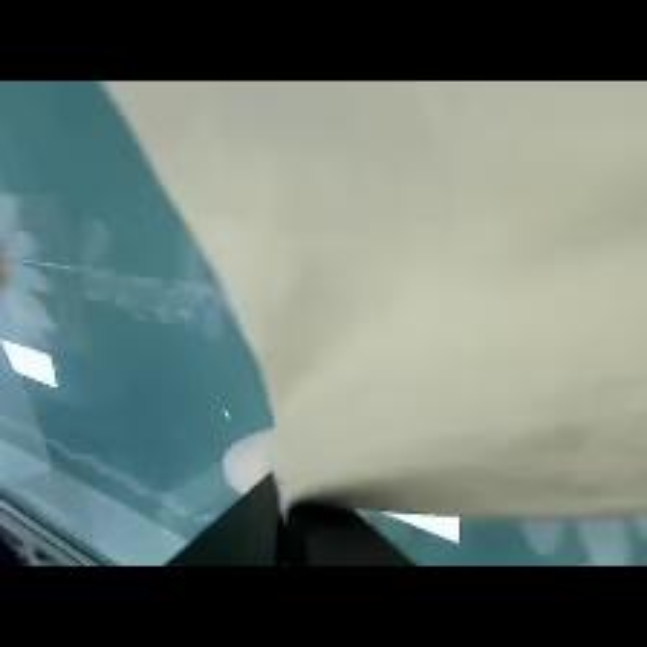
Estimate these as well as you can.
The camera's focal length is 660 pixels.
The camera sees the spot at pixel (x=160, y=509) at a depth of 35.3 cm.
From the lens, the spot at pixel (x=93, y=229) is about 28.6 cm away.
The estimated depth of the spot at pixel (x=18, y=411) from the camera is 42.8 cm.
